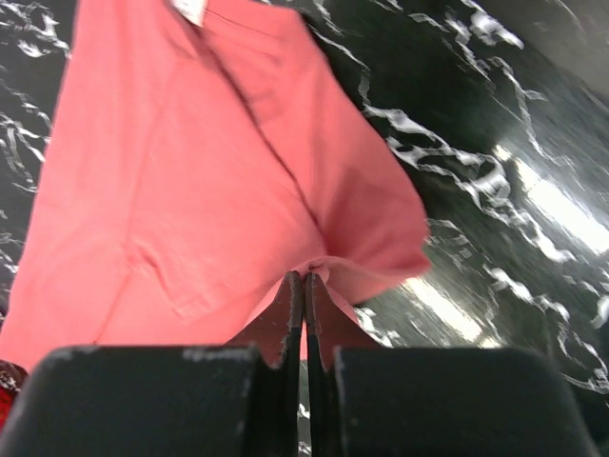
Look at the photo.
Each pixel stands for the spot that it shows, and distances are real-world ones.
How much is the distance from pixel (68, 139) to pixel (347, 134)? 28.6 centimetres
From this vantage point, how far off is pixel (56, 74)? 34.2 centimetres
Calculate the distance from pixel (56, 74) to pixel (521, 181). 39.9 centimetres
